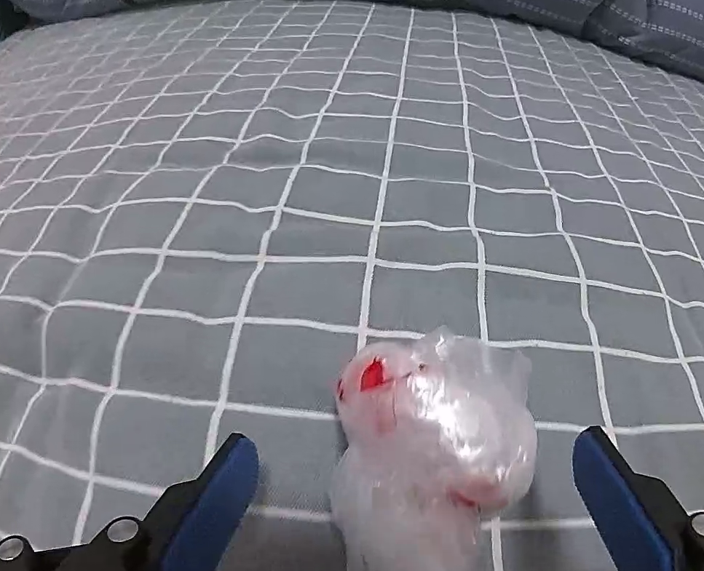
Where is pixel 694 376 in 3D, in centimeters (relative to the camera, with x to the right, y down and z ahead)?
(15.4, 3.9, 15.6)

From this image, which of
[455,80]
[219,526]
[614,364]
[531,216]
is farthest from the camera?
[455,80]

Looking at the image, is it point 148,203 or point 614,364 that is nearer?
point 614,364

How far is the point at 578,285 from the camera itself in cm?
19.1

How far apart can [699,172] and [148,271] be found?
0.397 m

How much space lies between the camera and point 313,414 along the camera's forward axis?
14.7 centimetres

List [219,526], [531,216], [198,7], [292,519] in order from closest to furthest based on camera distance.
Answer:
1. [219,526]
2. [292,519]
3. [531,216]
4. [198,7]

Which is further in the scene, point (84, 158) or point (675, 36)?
point (675, 36)

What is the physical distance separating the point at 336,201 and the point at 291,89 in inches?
5.89

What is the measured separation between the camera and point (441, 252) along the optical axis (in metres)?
0.204

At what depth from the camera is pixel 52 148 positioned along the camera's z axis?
29.1 cm

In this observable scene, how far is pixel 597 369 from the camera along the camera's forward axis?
161mm

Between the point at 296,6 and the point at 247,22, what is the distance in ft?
0.239

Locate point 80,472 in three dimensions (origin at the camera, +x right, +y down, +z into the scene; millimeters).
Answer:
(-100, 63, 130)

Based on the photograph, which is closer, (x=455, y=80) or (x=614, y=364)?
(x=614, y=364)

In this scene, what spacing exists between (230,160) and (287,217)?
0.071 meters

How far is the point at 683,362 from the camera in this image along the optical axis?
16.2 cm

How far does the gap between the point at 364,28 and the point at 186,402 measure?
41.9 cm

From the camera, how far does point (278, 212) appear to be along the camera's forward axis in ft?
0.732

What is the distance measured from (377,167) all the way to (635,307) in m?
0.157

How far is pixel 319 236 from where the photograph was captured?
210 millimetres

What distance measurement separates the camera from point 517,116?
0.303m

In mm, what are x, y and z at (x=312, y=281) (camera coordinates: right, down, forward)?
(-17, -2, 191)
